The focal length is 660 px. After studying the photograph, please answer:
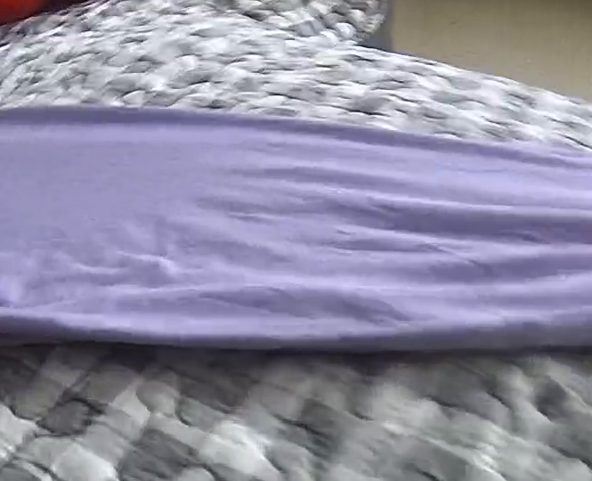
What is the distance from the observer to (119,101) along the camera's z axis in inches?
13.80

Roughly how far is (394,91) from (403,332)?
0.183 m

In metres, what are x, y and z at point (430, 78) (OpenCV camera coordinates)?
(0.077, -0.092, 0.364)

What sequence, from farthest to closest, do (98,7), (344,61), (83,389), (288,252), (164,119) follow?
1. (98,7)
2. (344,61)
3. (164,119)
4. (288,252)
5. (83,389)

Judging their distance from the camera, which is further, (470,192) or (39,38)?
(39,38)

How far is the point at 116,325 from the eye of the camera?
0.674ft

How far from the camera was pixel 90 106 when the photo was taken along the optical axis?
0.323 meters

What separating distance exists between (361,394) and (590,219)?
11.8cm

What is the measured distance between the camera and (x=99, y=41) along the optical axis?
1.364 feet

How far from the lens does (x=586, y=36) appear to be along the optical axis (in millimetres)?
1524

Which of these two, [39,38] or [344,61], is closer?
[344,61]

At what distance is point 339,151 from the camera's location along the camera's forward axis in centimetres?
28.6

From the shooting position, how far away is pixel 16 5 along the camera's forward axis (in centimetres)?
53.5

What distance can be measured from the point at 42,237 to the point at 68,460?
0.347 ft

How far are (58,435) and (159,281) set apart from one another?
65 mm

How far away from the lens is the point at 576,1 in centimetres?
173.5

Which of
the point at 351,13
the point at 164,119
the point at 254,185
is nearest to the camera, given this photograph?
the point at 254,185

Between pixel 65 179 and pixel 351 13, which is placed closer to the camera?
pixel 65 179

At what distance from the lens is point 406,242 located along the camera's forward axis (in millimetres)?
236

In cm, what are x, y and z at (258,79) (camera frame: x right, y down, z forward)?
(-1.9, -9.0, 36.4)

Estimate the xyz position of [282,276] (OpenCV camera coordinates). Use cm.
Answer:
(-0.5, 1.2, 22.5)

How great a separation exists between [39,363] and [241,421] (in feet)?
0.239

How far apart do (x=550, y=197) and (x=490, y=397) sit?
10.5 cm
